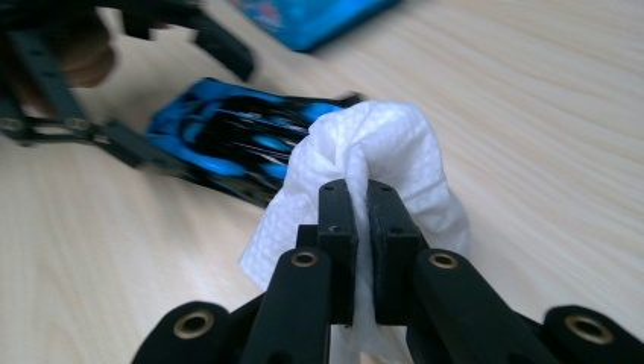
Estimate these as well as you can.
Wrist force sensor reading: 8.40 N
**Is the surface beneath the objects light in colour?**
Yes, the surface is light in colour.

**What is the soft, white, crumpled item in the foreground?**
A wipe or tissue

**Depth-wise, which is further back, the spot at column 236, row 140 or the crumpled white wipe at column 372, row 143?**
spot at column 236, row 140

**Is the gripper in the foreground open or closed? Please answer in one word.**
Closed

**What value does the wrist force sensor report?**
The wrist force sensor reports 8.40 N.

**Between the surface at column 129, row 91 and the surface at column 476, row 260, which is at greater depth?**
surface at column 129, row 91

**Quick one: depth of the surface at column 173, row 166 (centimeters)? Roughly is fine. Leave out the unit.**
16

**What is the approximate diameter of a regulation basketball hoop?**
About 46 centimetres (18 inches)

